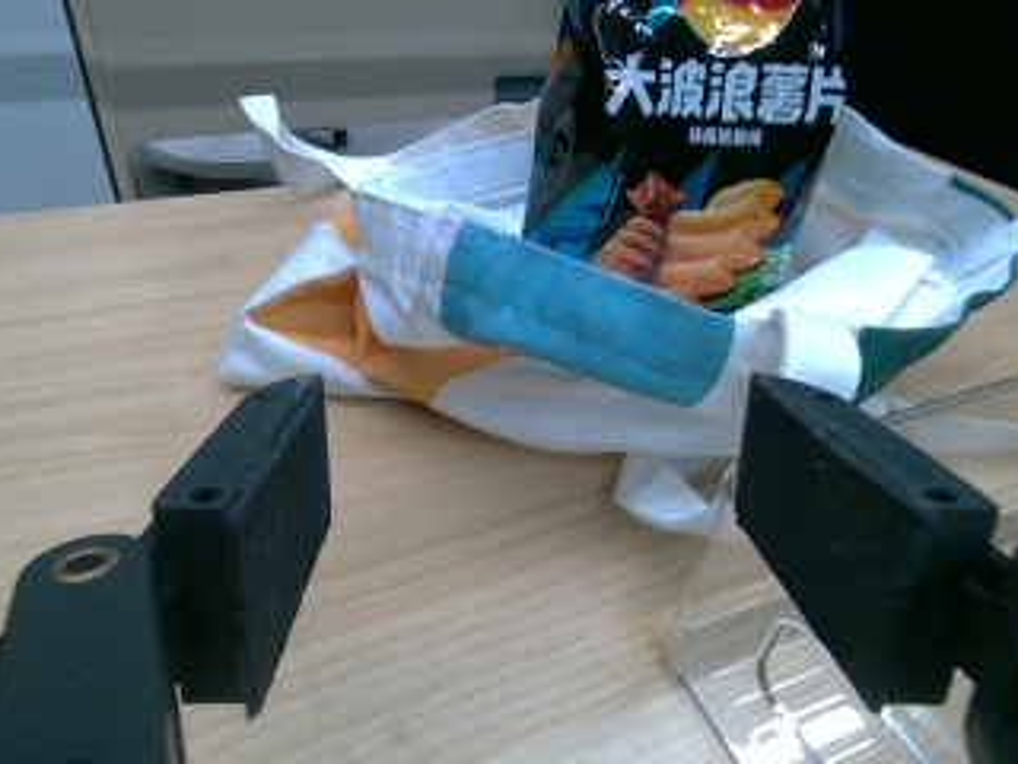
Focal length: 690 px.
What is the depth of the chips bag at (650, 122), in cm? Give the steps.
Real size ≈ 12.2 cm
Edge pixels: (546, 96), (814, 165)
Apparent size = √((814 - 546)² + (165 - 96)²) = 277 px
Depth = focal length · real size / apparent size = 690 · 12.2 / 277 = 30.4 cm
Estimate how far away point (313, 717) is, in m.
0.20
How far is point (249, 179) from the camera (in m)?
1.86
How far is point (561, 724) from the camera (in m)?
0.20
